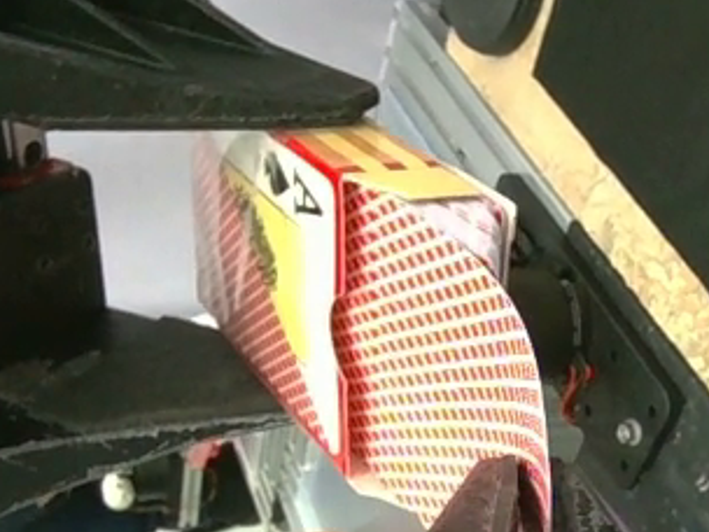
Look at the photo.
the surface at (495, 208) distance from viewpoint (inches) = 7
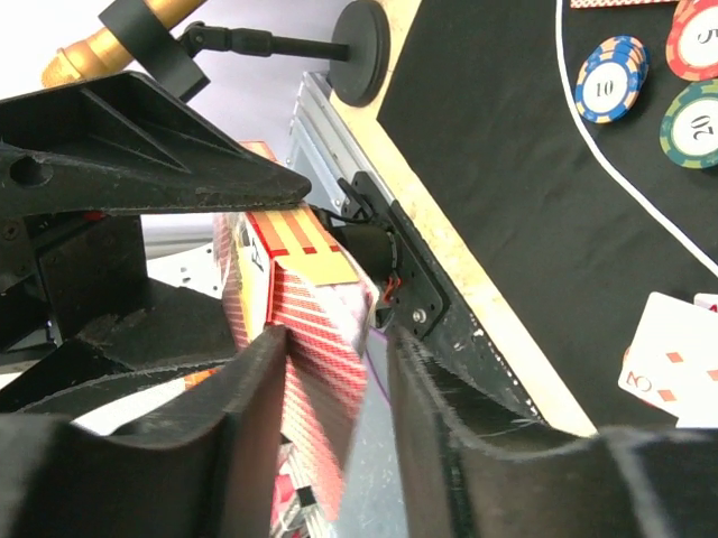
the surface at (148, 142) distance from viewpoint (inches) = 6
